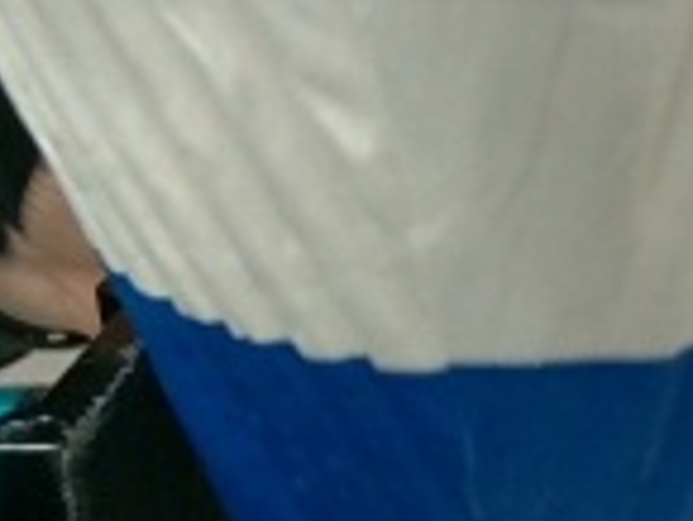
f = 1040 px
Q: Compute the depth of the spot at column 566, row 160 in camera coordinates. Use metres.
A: 0.05 m or so.
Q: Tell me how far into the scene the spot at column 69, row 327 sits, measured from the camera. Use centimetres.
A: Maybe 24 cm.
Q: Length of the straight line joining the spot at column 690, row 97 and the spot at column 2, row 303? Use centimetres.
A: It's about 22 cm.
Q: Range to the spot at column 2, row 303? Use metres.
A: Depth: 0.24 m.
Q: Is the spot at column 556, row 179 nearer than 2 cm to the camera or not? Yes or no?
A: No.
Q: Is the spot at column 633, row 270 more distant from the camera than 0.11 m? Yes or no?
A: No.
